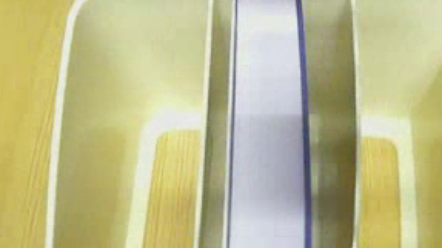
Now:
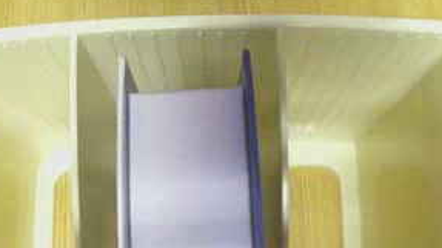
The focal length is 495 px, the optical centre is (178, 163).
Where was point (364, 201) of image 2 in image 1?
[417, 166]
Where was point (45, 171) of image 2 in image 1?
[149, 129]
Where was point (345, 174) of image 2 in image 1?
[402, 145]
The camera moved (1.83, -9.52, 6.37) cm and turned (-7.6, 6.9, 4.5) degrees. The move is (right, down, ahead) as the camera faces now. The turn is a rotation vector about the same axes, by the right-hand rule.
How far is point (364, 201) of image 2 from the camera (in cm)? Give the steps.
Same point in image 1: (417, 166)
Lens distortion: too large to triangulate
Estimated depth ≈ 33.1 cm
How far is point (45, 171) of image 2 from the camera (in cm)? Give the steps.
Same point in image 1: (149, 129)
Lens distortion: too large to triangulate
Estimated depth ≈ 35.8 cm
